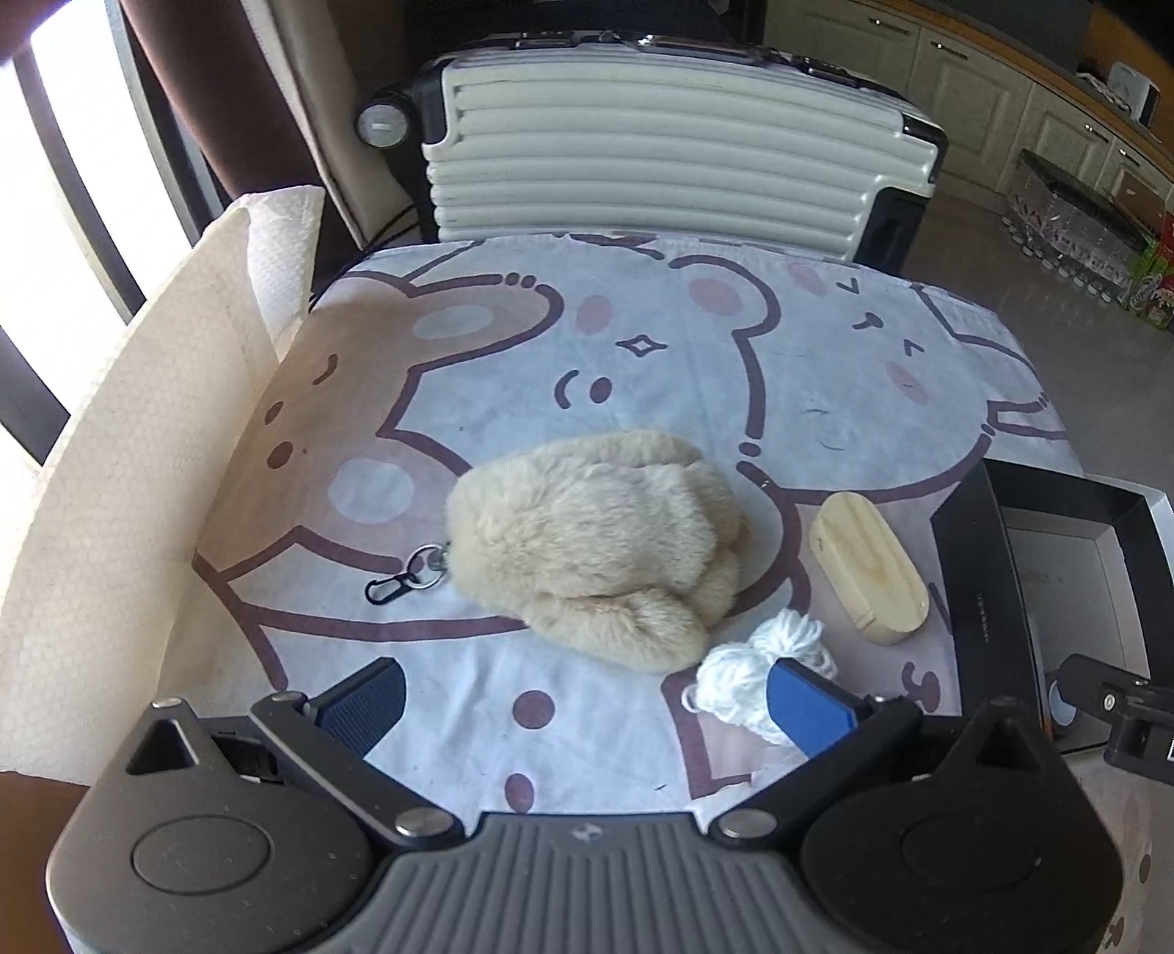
Operator: Tell me the width of the beige furry plush at (x=601, y=541) in the real world.
(A) 3.3 centimetres
(B) 14.7 centimetres
(C) 6.9 centimetres
Robot: B
Operator: Camera distance of the bear-print cotton sheet at (x=813, y=376)?
(A) 8.2 centimetres
(B) 38.0 centimetres
(C) 17.6 centimetres
(D) 82.0 centimetres
Robot: B
